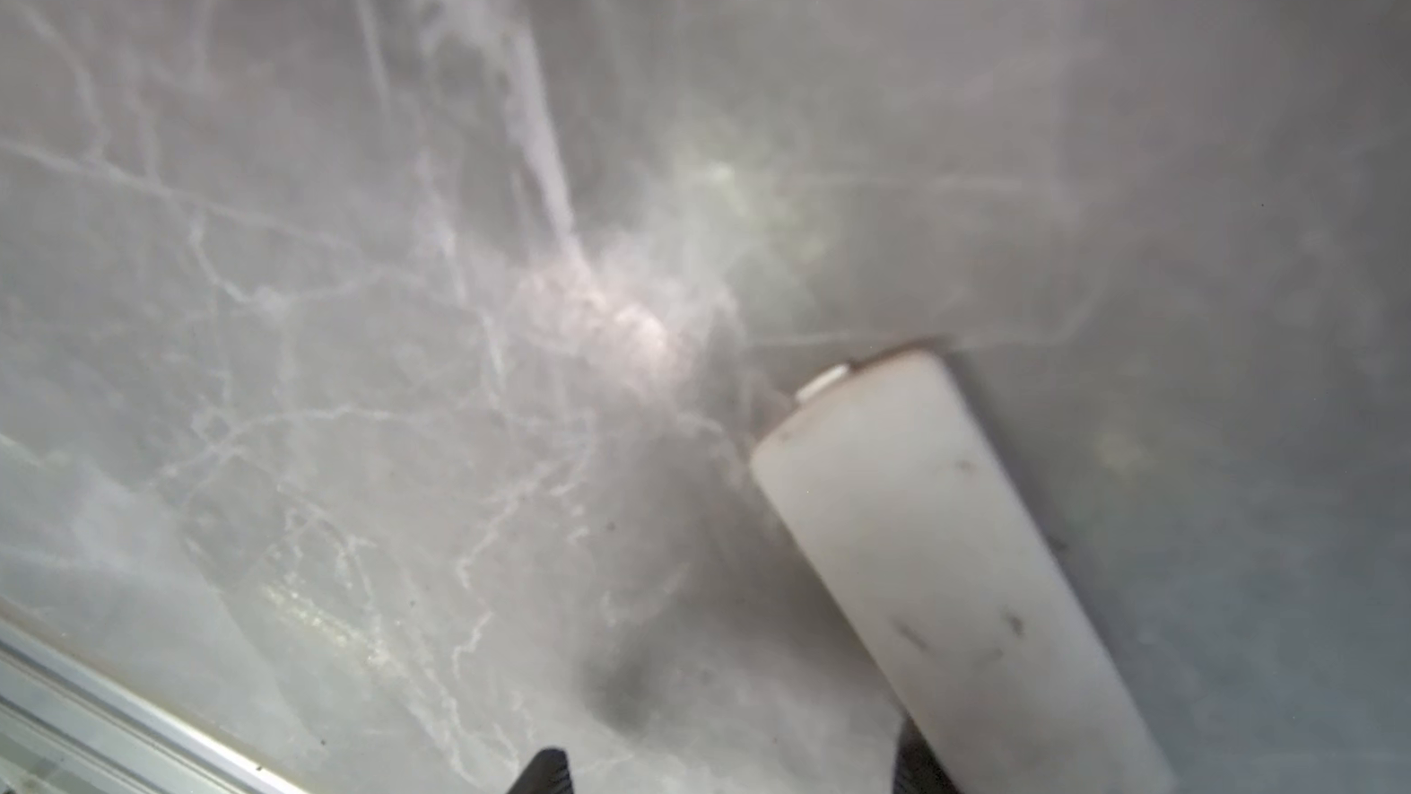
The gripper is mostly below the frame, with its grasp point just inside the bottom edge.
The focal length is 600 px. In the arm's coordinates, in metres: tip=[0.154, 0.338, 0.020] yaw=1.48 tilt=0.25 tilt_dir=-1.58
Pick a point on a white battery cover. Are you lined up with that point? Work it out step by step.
White battery cover: pixel (956, 586)
Where the gripper would land: (747, 740)
Error right in the picture ≈ 0.026 m
Error up in the picture ≈ 0.041 m
Picture right, in the arm's axes = (cos(yaw), sin(yaw)) = (cos(1.48), sin(1.48)) = (0.091, 0.996)
Picture up, in the arm's axes = (-sin(yaw), cos(yaw)) = (-0.996, 0.091)
Move = error right × picture right + error up × picture up = 0.026 × (0.091, 0.996) + 0.041 × (-0.996, 0.091) = (-0.038, 0.030) m
New position = tip + move = (0.154, 0.338) + (-0.038, 0.030) = (0.116, 0.368) m
Distance to move = √((-0.038)² + 0.030²) = 0.048 m
Lined up (within 0.02 m)? 0.048 ≥ 0.02, so no
